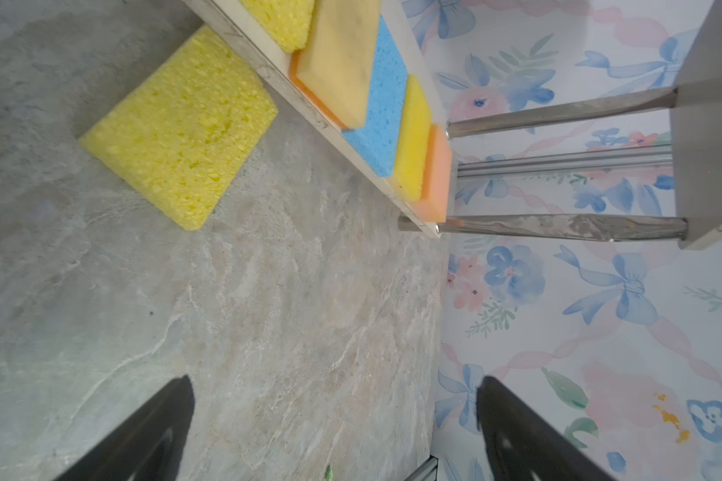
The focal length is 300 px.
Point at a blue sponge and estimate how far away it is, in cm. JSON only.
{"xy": [371, 140], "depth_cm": 26.0}
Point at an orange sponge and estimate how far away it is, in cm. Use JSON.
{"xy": [430, 208], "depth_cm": 36.9}
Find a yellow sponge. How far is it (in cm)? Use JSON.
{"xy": [177, 137], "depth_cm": 18.6}
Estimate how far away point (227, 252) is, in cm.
23.6
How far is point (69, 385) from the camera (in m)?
0.16
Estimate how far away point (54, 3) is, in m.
0.15
